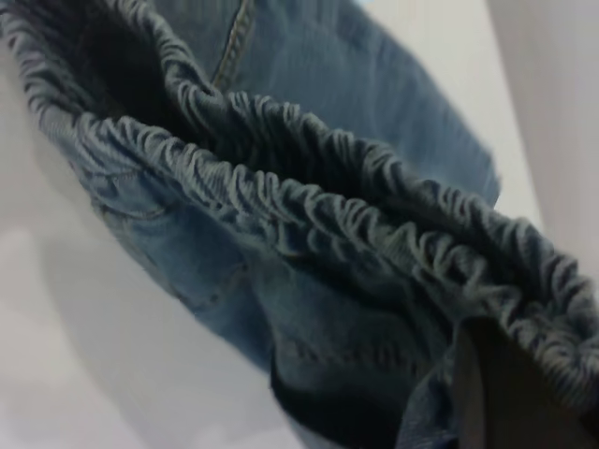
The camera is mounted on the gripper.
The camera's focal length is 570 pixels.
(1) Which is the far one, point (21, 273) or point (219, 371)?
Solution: Of point (21, 273) and point (219, 371), the camera is farther from point (219, 371).
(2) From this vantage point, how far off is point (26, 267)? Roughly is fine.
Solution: The z-distance from the camera to point (26, 267) is 23 centimetres.
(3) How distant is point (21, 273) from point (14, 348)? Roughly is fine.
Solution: A string stretched from point (14, 348) to point (21, 273) would measure 3 centimetres.
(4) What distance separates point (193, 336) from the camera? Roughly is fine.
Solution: Point (193, 336) appears at a camera distance of 30 centimetres.
